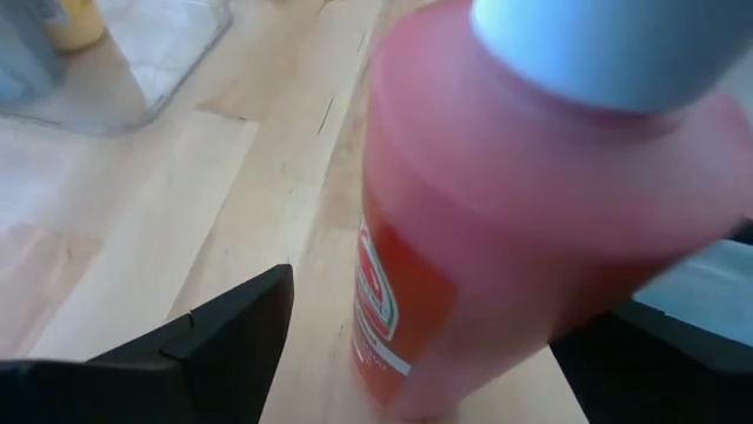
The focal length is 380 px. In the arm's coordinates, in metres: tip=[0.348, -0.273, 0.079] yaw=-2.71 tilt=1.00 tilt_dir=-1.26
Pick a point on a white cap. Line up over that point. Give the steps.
White cap: at (626, 54)
Where the gripper would land: (375, 350)
Offset right in the picture ≈ 0.000 m
Offset up in the picture ≈ -0.013 m (measured parallel to the ground, though from here the point appears above the landing spot)
Picture right, in the arm's axes = (cos(yaw), sin(yaw)) = (cos(-2.71), sin(-2.71)) = (-0.908, -0.418)
Picture up, in the arm's axes = (-sin(yaw), cos(yaw)) = (0.418, -0.908)
Move = offset right × picture right + offset up × picture up = 0.000 × (-0.908, -0.418) + (-0.013) × (0.418, -0.908) = (-0.005, 0.012) m
Goal = tip + move = (0.348, -0.273) + (-0.005, 0.012) = (0.343, -0.261) m
Length of the move = √((-0.005)² + 0.012²) = 0.013 m
Already lined up (within 0.02 m)? 0.013 < 0.02, so yes
